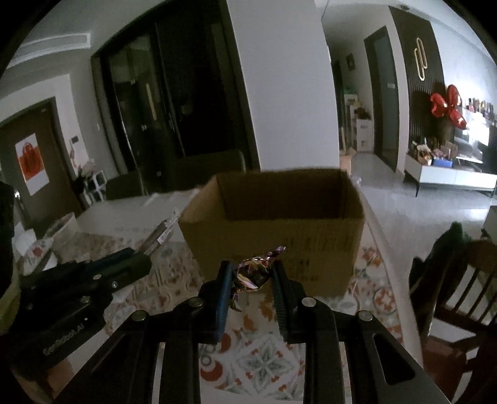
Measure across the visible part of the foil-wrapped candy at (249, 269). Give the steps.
Real size ≈ 2.0 cm
Edges: (240, 262), (264, 283)
Apparent size = √((264 − 240)² + (283 − 262)²) = 32 px
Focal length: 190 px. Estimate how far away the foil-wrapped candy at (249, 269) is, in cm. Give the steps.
Distance = focal length × real size / apparent size = 190 × 2.0 / 32 = 11.9 cm
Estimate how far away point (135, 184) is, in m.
0.822
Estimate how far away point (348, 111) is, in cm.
294.0
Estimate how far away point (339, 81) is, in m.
3.069
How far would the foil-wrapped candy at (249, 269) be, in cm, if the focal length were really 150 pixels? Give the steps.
Distance = focal length × real size / apparent size = 150 × 2.0 / 32 = 9.4 cm
